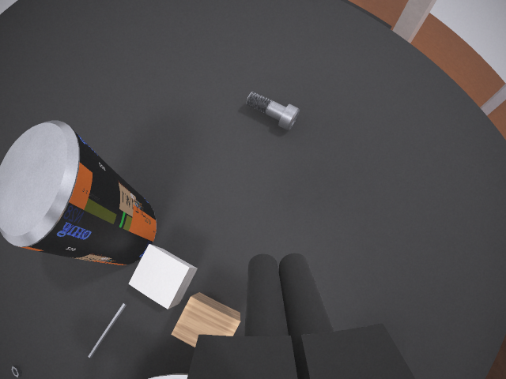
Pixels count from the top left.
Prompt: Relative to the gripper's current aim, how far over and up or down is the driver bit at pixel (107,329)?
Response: 13.8 centimetres to the left and 9.3 centimetres down, roughly.

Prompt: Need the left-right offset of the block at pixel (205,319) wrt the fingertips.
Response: Looks like 4.3 centimetres to the left.

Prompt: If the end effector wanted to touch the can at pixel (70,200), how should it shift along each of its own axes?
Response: To get to the can at pixel (70,200): 8.7 centimetres to the left, 3.7 centimetres up and 1.7 centimetres back.

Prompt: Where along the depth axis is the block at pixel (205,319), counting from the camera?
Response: Somewhere near 13.8 centimetres.

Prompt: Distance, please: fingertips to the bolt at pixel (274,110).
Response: The bolt at pixel (274,110) is 16.2 centimetres away.

